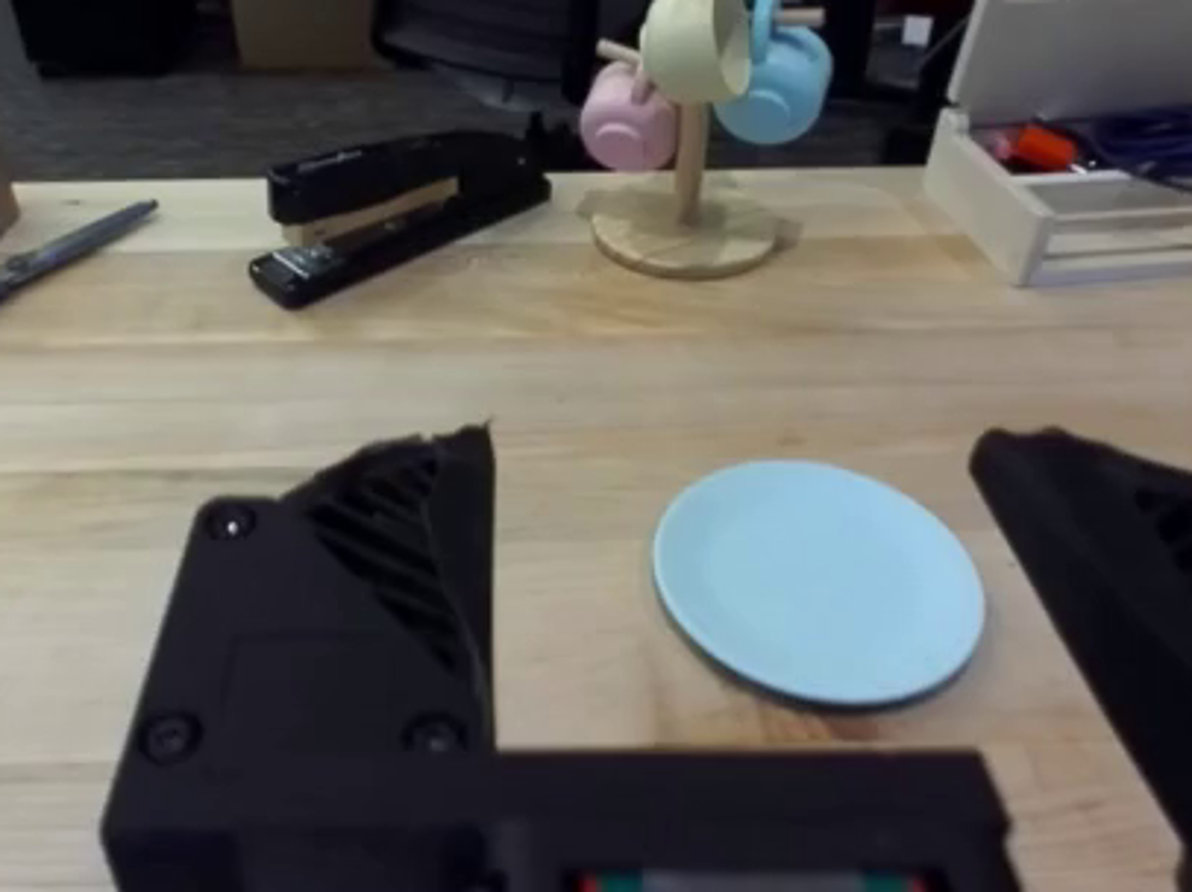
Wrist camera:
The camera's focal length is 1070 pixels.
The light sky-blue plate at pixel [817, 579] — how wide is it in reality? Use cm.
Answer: 11.3 cm
